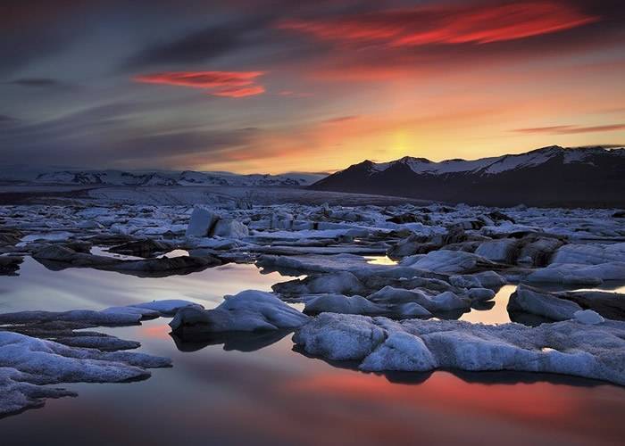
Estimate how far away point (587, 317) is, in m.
7.117
